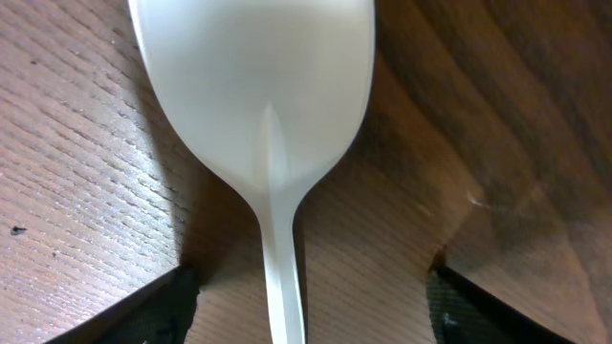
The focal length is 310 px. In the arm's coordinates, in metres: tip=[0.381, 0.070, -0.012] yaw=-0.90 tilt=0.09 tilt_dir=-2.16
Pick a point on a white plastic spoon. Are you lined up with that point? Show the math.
White plastic spoon: pixel (258, 124)
Going straight down, the gripper lands at: (305, 280)
Gap right in the image ≈ -0.009 m
Gap up in the image ≈ 0.056 m
Image right, in the arm's axes = (cos(yaw), sin(yaw)) = (cos(-0.90), sin(-0.90)) = (0.622, -0.783)
Image up, in the arm's axes = (-sin(yaw), cos(yaw)) = (0.783, 0.622)
Move = gap right × image right + gap up × image up = -0.009 × (0.622, -0.783) + 0.056 × (0.783, 0.622) = (0.038, 0.042) m
Goal = tip + move = (0.381, 0.070) + (0.038, 0.042) = (0.419, 0.112) m
Length of the move = √(0.038² + 0.042²) = 0.057 m
Lined up (within 0.02 m)? 0.057 ≥ 0.02, so no
